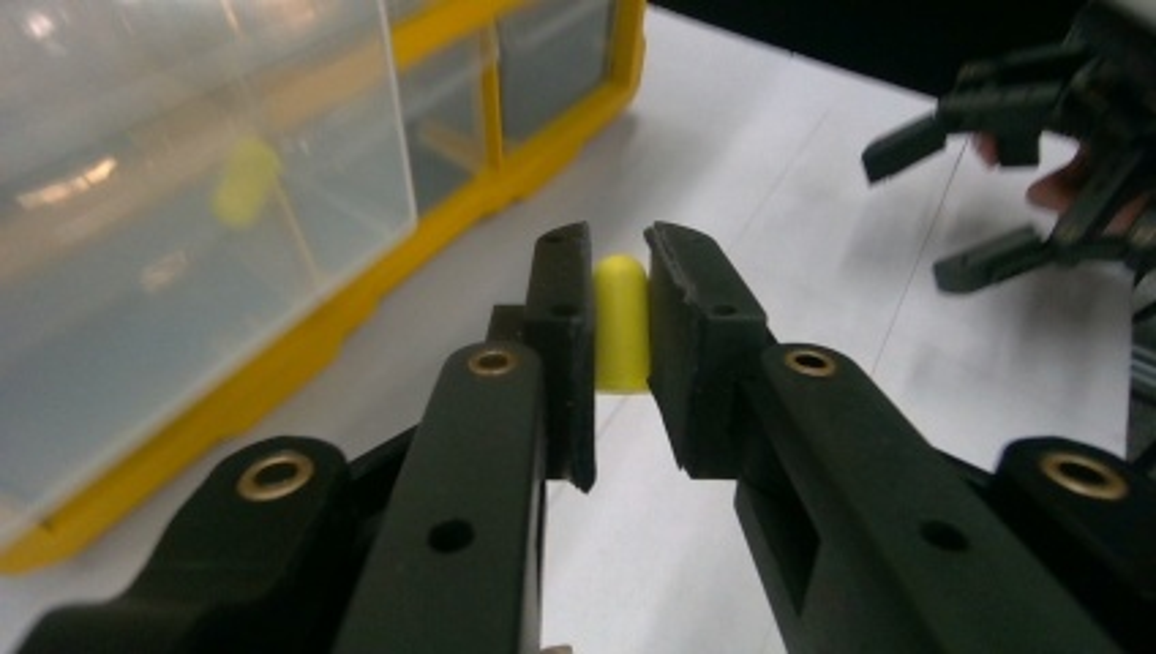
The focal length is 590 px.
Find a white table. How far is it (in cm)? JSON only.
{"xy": [822, 164], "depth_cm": 39.1}
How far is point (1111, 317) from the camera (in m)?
0.317
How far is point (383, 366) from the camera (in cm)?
27.3
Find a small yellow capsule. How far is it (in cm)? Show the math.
Location: (622, 320)
Edges: (622, 254), (622, 393)
Apparent size = 393 − 254 = 139 px
Real size ≈ 2.3 cm
Depth = focal length × real size / apparent size = 590 × 2.3 / 139 = 9.8 cm
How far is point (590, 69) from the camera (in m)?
0.366
